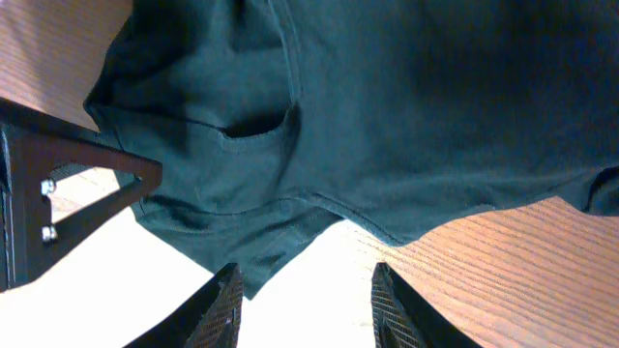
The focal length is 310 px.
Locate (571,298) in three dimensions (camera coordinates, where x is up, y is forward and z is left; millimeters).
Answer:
(-81, 199, -169)

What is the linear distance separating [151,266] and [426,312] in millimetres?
221

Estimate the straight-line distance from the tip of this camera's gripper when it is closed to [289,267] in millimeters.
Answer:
127

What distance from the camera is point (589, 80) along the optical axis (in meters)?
0.161

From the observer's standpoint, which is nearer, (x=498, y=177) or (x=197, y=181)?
(x=498, y=177)

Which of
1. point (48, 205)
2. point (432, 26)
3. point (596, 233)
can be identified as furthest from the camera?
point (596, 233)

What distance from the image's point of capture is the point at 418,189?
0.602ft

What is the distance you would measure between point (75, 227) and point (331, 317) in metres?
0.167

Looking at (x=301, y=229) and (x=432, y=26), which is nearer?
(x=432, y=26)

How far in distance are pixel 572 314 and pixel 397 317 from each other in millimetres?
208

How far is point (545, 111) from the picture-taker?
165mm

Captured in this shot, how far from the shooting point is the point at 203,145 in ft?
0.638

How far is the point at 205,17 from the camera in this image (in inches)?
6.97

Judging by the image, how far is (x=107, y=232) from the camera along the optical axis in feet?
0.750

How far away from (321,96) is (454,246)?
127mm

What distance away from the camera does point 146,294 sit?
0.239 m

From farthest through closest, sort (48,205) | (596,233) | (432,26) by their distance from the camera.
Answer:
(596,233)
(432,26)
(48,205)

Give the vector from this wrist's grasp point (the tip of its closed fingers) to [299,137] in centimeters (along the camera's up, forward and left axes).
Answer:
(5.5, 9.1, 0.4)

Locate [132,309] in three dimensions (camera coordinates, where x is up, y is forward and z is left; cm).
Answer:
(-10.8, 24.5, 13.7)

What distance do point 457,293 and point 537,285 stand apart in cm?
4.9

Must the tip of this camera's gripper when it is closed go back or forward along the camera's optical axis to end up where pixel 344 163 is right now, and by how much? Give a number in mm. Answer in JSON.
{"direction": "forward", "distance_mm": 90}

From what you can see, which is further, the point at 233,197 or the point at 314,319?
the point at 314,319

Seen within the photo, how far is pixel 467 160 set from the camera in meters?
0.171

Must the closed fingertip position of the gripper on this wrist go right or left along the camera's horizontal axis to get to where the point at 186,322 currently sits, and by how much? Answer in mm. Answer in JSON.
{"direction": "left", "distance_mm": 23}

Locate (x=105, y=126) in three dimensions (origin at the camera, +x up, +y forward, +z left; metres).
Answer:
(0.029, 0.197, 0.127)

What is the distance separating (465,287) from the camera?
0.206 metres
